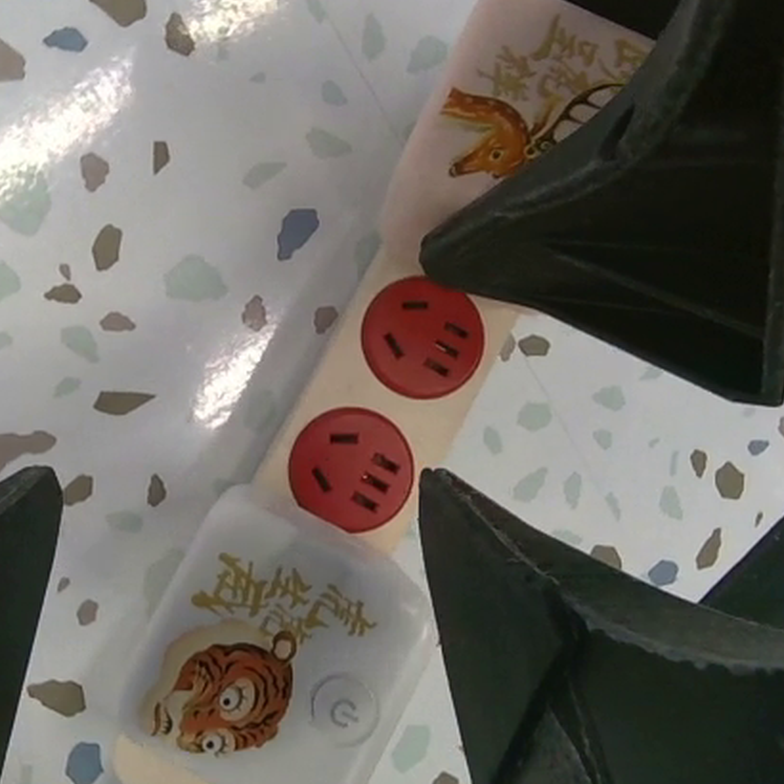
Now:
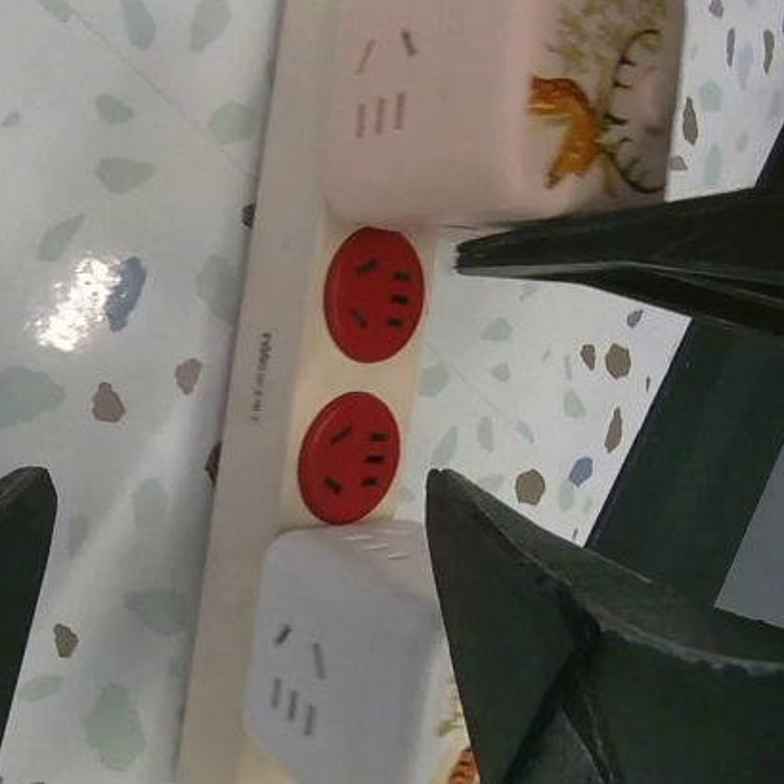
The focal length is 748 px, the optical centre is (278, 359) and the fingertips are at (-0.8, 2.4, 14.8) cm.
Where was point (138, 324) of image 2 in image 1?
[299, 261]
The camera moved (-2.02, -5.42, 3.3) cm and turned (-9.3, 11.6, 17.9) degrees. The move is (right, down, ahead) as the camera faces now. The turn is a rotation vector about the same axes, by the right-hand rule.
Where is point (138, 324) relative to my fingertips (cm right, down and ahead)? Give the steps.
Match in image 1: (299, 261)
Lens distortion: small
Without the rotation = (299, 261) rotated by (9.3, -11.6, -17.9) degrees = (94, 155)
Parallax in y = 155 - 324 = -169 px
Pixels from centre = 155 - 359 = -204 px
Depth = (focal length * move down - pixels from centre * move ahead) / parallax = (748 * (-5.42) - (-204) * 3.3) / (-169) = (-4054.16 - (-673.2)) / (-169) = -3380.96 / (-169) = 20.0 cm
Right of the camera = (x - centre x) * depth / focal length = (138 - 278) * 20.0 / 748 = -3.7 cm
Down from the camera = (y - centre y) * depth / focal length = (324 - 359) * 20.0 / 748 = -0.9 cm
From the fingertips = (right, down, depth) - fingertips = (-3.7, -0.9, 20.0) - (-0.8, 2.4, 14.8) = (-2.9, -3.3, 5.2) cm
Between the fingers? no
